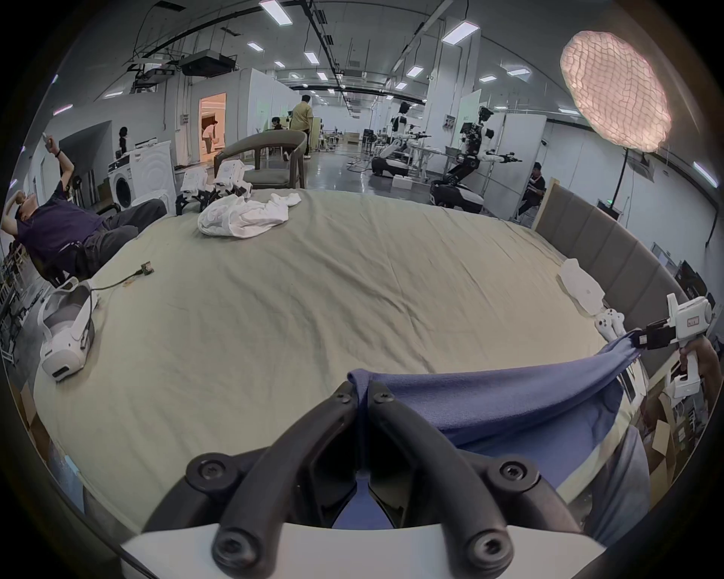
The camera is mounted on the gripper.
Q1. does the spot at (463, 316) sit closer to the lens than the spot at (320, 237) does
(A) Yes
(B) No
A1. (A)

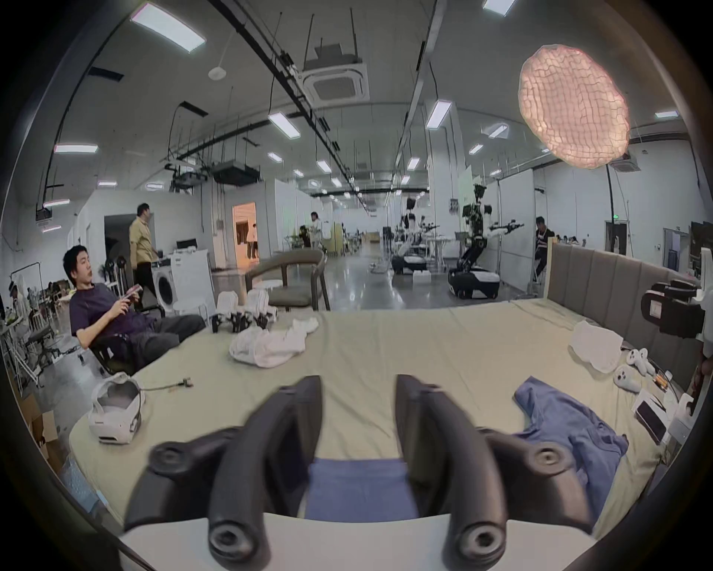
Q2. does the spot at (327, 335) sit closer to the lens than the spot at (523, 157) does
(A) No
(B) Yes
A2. (B)

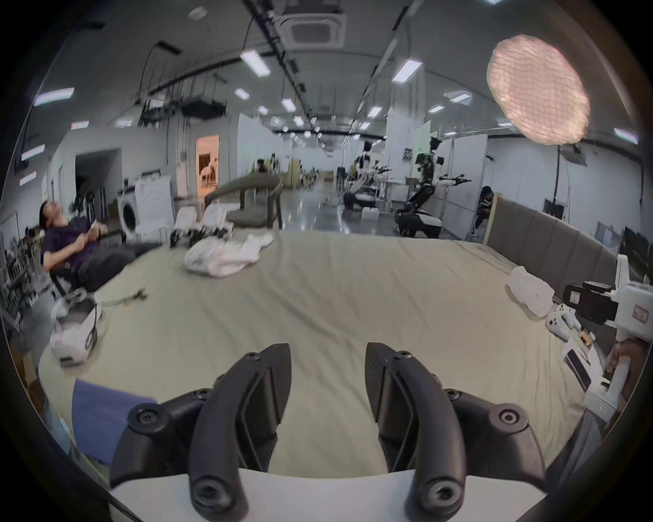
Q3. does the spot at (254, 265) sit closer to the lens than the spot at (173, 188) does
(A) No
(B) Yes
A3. (B)

